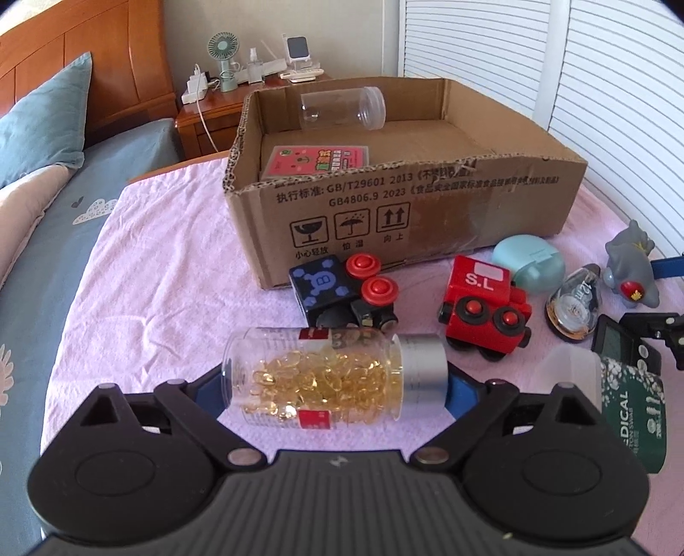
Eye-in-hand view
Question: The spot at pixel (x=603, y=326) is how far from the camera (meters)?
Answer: 0.16 m

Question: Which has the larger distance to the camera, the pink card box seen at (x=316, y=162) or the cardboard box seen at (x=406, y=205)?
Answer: The pink card box

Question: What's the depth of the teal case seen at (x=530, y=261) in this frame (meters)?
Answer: 0.18 m

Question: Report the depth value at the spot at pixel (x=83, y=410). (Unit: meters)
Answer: 0.06 m

